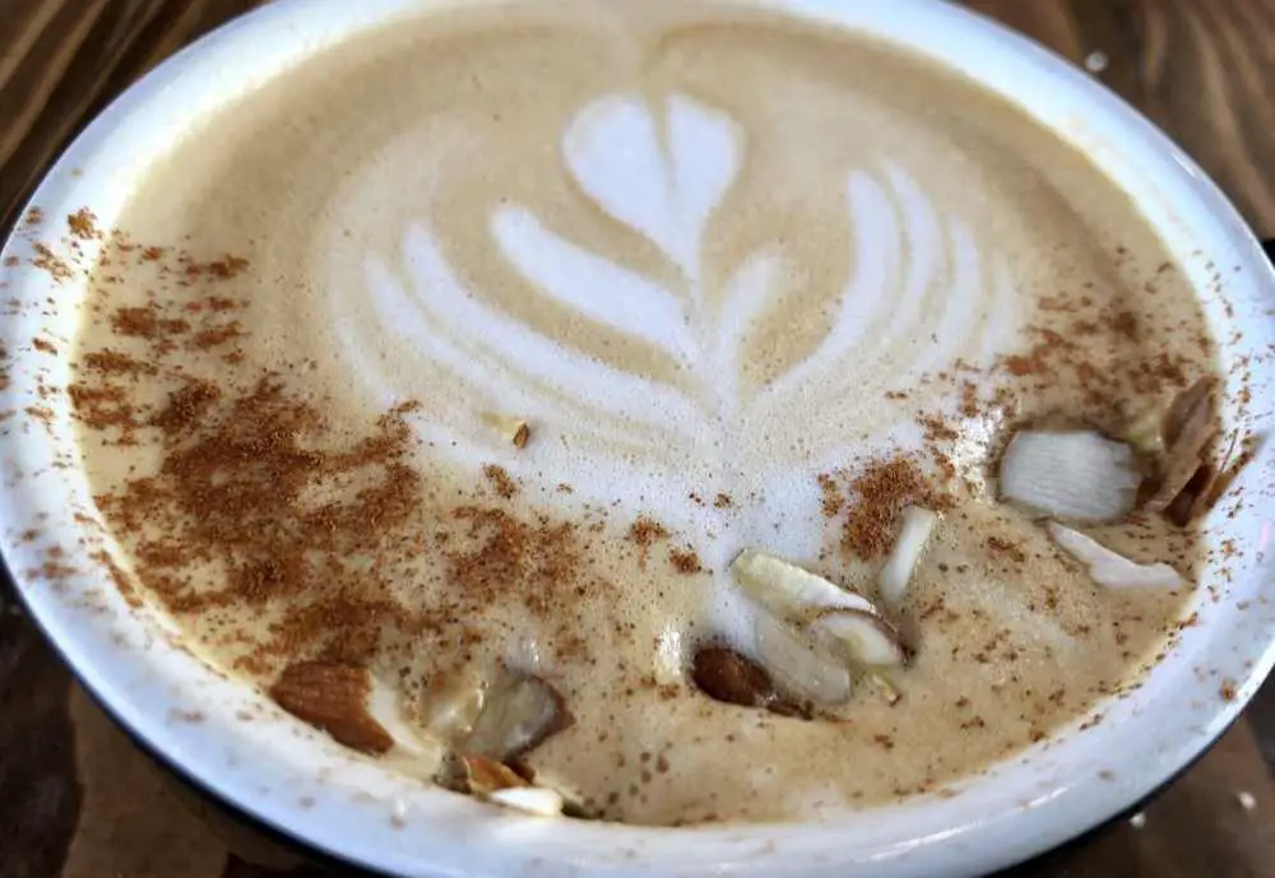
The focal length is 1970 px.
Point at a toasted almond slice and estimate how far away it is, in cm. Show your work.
Pixel: (791, 588)
Opposite edges: (731, 567), (874, 612)
Apparent span = sqrt((874 - 731)^2 + (612 - 567)^2) = 150 px
Real span: about 1.2 cm
Distance from the camera = focal length * real span / apparent span = 1970 * 1.2 / 150 = 15.8 cm
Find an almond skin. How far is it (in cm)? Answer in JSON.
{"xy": [333, 702], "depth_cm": 14.3}
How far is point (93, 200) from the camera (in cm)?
16.8
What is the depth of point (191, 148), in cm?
17.6
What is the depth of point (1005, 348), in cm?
17.1
